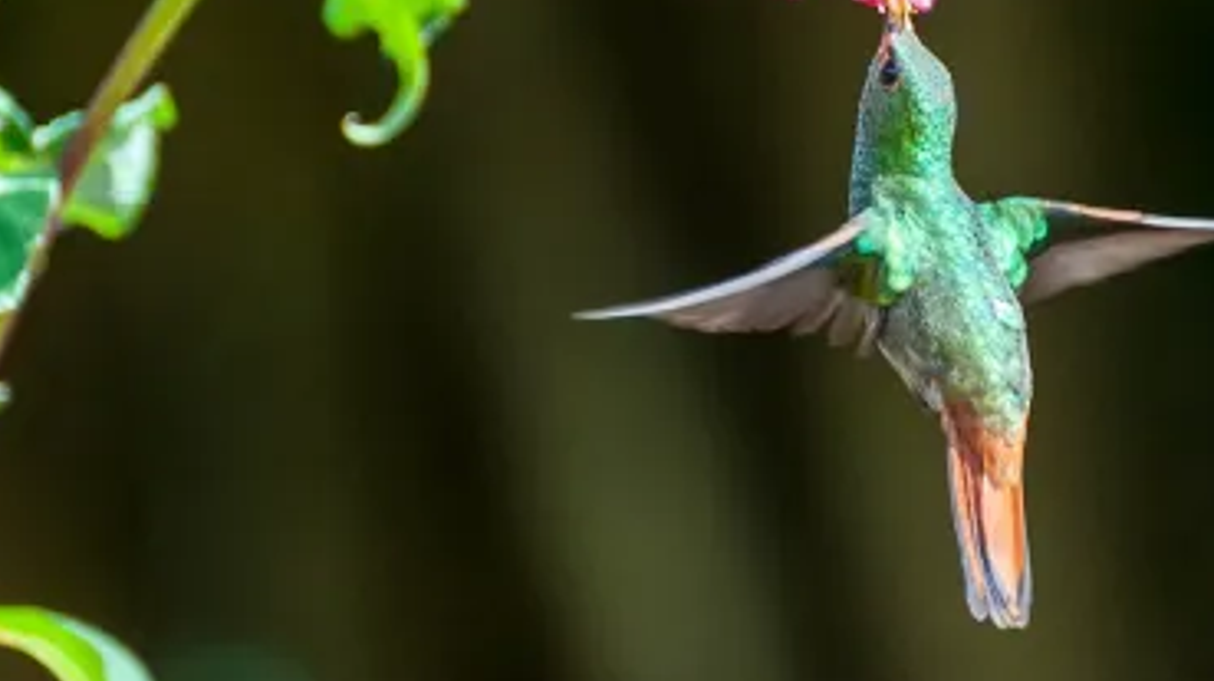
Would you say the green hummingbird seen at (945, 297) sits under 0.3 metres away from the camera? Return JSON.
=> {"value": false}
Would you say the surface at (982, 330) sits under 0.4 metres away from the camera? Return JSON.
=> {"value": false}
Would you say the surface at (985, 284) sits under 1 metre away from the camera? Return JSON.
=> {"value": true}
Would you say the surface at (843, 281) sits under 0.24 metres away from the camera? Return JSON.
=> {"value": false}
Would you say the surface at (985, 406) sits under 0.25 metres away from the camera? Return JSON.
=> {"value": false}
